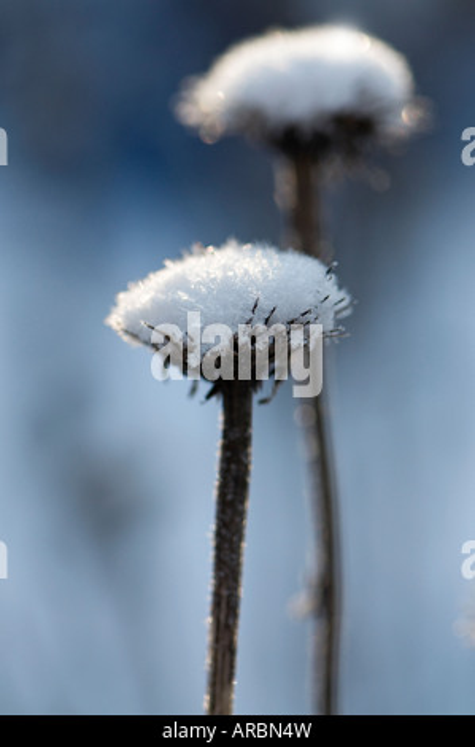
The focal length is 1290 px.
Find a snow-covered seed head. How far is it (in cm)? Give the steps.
Position in the image: (304, 89)
Edge pixels: (180, 99), (412, 86)
Apparent size = √((412 - 180)² + (99 - 86)²) = 232 px
True size ≈ 4.0 cm
Distance from the camera = focal length × true size / apparent size = 1290 × 4.0 / 232 = 22.2 cm
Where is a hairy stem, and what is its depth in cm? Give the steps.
Position in the image: (318, 452)
Edge pixels: (299, 151), (332, 709)
Apparent size = √((332 - 299)² + (709 - 151)²) = 559 px
True size ≈ 9.3 cm
Distance from the camera = focal length × true size / apparent size = 1290 × 9.3 / 559 = 21.5 cm
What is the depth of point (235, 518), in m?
0.145
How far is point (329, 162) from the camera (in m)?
0.229
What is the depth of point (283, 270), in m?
0.141
